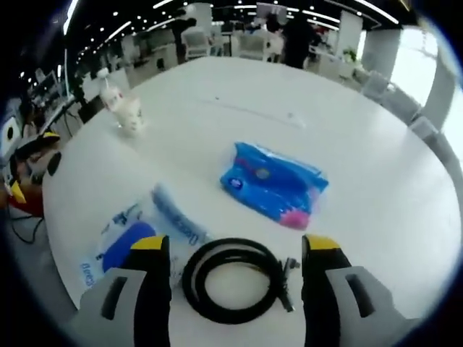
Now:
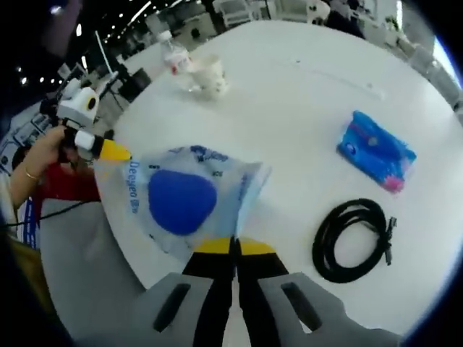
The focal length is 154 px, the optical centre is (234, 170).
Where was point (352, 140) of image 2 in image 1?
[240, 174]
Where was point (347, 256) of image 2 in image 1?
[226, 297]
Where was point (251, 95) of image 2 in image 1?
[159, 133]
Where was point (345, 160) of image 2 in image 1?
[228, 196]
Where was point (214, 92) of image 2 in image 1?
[130, 130]
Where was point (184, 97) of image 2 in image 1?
[112, 133]
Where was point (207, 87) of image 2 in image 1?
[124, 126]
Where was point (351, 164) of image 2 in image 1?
[236, 200]
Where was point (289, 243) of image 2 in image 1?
hidden
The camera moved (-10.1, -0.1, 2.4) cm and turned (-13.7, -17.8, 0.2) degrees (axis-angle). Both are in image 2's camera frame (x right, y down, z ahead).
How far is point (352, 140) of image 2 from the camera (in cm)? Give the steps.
In image 1: (240, 174)
Lens distortion: too large to triangulate
Depth ≈ 17.2 cm
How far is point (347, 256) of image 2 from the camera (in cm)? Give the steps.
In image 1: (226, 297)
Lens distortion: too large to triangulate
Depth ≈ 12.6 cm
